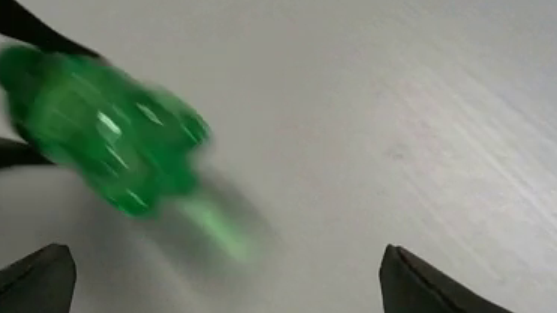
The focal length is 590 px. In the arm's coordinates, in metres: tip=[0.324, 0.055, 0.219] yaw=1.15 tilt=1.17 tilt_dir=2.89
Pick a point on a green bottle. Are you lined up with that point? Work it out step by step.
Green bottle: pixel (128, 134)
Going straight down, the gripper lands at: (368, 310)
Gap right in the image ≈ -0.084 m
Gap up in the image ≈ 0.071 m
Image right, in the arm's axes = (cos(yaw), sin(yaw)) = (cos(1.15), sin(1.15)) = (0.408, 0.913)
Image up, in the arm's axes = (-sin(yaw), cos(yaw)) = (-0.913, 0.408)
Move = gap right · image right + gap up · image up = -0.084 · (0.408, 0.913) + 0.071 · (-0.913, 0.408) = (-0.099, -0.048) m
Goal = tip + move = (0.324, 0.055) + (-0.099, -0.048) = (0.225, 0.007) m
Length of the move = √((-0.099)² + (-0.048)²) = 0.110 m
Lined up (within 0.02 m)? 0.110 ≥ 0.02, so no
